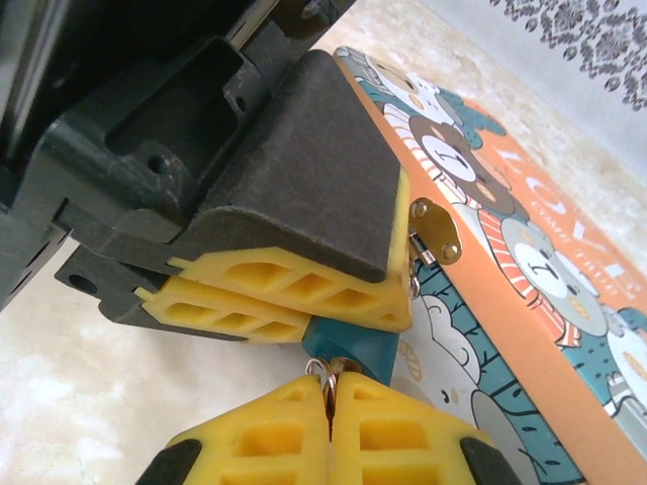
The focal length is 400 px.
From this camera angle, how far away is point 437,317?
4.55 inches

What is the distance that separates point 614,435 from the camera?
0.294ft

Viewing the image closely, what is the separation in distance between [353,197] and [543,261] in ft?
0.282

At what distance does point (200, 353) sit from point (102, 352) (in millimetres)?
38

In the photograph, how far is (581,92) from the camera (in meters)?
0.463

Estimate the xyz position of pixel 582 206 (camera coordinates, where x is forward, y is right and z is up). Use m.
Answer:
(0.344, 0.226, 0.035)

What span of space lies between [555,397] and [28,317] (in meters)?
0.183

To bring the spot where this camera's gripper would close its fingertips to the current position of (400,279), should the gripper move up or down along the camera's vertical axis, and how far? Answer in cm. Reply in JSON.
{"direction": "up", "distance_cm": 2.9}

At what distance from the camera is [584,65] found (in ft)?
1.490

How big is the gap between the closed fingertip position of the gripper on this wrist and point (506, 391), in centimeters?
4.8

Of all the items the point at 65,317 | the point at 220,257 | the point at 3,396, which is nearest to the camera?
the point at 220,257

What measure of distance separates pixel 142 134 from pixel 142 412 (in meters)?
0.130

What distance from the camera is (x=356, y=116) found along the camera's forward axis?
88 millimetres

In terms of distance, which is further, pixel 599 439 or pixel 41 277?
pixel 41 277

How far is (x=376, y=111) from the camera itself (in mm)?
135

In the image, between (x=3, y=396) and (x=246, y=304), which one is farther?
(x=3, y=396)

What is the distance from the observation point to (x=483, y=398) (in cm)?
10.7

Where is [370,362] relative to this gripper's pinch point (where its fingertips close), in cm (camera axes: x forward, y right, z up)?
(0.2, 1.1, 0.8)

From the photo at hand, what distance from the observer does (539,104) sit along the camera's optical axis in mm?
449

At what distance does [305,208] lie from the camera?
63mm

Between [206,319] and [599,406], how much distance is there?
94mm

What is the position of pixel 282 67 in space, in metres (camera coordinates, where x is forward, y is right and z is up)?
(0.086, -0.009, 0.039)

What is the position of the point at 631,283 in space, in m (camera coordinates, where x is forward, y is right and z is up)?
(0.165, 0.129, -0.015)

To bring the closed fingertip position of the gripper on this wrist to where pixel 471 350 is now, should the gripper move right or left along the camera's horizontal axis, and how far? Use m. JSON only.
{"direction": "right", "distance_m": 0.040}

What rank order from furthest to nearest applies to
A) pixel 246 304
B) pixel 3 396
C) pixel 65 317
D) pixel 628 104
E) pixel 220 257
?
pixel 628 104
pixel 65 317
pixel 3 396
pixel 246 304
pixel 220 257

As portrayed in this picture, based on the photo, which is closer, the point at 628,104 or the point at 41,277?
the point at 41,277

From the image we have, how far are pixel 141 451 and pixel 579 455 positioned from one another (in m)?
0.137
